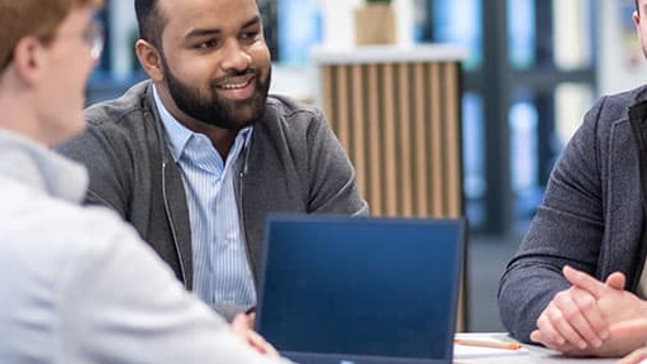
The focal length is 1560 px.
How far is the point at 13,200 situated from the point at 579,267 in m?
1.44

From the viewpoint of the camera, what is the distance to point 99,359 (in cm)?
161

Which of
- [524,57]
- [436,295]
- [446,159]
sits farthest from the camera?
[524,57]

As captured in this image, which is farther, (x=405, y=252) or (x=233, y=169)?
(x=233, y=169)

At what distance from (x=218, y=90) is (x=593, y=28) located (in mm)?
8842

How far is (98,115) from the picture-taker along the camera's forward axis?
2921 millimetres

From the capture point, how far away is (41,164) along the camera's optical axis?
1736 millimetres

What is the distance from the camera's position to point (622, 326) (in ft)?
7.66

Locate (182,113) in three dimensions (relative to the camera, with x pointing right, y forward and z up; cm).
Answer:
(-26, 290, 13)

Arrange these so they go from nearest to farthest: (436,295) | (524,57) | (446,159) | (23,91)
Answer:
1. (23,91)
2. (436,295)
3. (446,159)
4. (524,57)

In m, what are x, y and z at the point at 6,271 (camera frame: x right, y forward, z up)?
(-0.32, 1.59, -0.09)

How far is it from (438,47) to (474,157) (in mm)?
5931

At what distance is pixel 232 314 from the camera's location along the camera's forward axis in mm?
2553

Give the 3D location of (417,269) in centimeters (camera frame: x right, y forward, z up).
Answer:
(12, 207, -12)

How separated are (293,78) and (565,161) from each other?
5.30 meters

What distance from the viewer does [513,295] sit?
265 centimetres

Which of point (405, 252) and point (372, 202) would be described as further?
point (372, 202)

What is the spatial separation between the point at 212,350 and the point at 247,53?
130 centimetres

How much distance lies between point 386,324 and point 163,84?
99 cm

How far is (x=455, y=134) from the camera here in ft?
18.7

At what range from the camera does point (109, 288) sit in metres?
1.59

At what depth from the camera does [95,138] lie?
287 cm

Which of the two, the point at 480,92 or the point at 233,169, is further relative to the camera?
the point at 480,92
